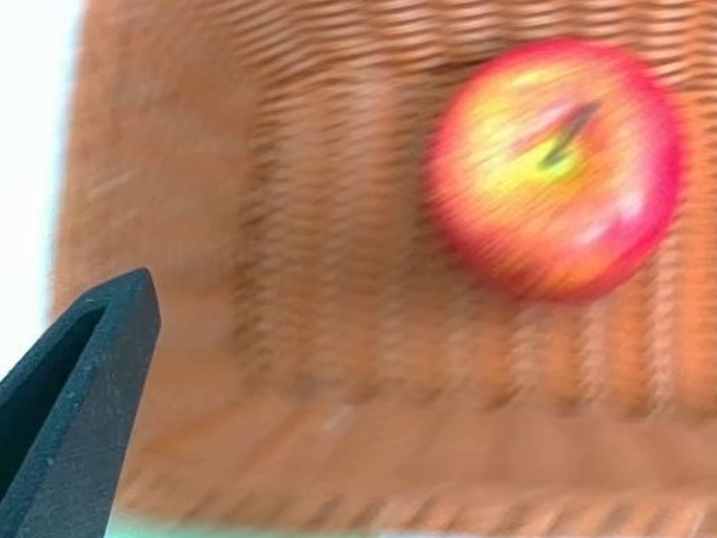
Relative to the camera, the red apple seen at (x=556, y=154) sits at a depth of 256 millimetres.
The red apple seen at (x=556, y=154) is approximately 71 millimetres in width.
